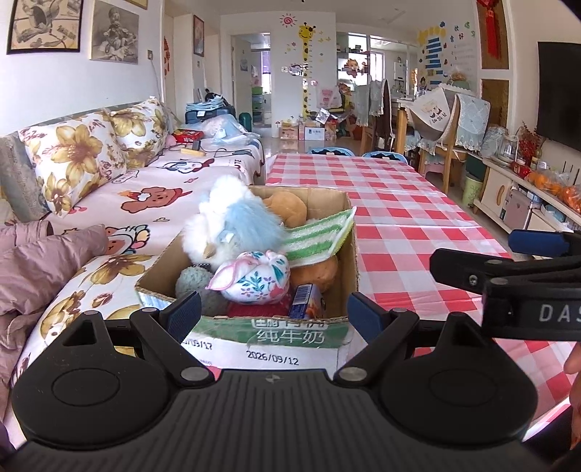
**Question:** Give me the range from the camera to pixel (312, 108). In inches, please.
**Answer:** ~143.2 in

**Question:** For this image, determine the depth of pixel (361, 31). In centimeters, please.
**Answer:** ~334.9 cm

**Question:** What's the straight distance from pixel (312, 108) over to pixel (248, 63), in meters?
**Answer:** ~1.400 m

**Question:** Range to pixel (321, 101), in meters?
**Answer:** ~3.571 m

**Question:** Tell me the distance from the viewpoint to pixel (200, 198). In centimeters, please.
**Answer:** ~81.8 cm

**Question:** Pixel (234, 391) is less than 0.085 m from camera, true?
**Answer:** yes

